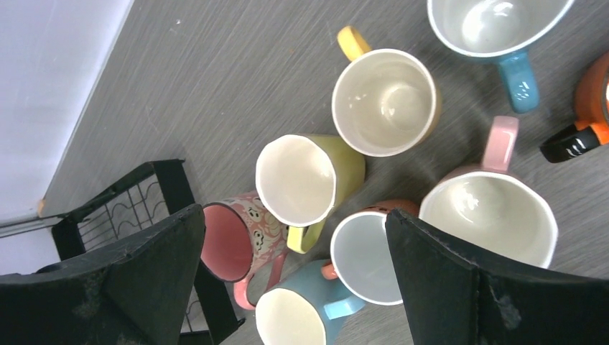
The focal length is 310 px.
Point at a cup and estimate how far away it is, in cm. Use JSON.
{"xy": [386, 95], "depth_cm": 32.4}
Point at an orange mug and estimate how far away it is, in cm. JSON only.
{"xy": [584, 136], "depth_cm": 20.2}
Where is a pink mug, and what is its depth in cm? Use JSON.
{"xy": [246, 233], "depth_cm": 32.0}
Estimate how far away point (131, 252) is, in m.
0.087
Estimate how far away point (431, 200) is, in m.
0.223
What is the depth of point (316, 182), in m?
0.277
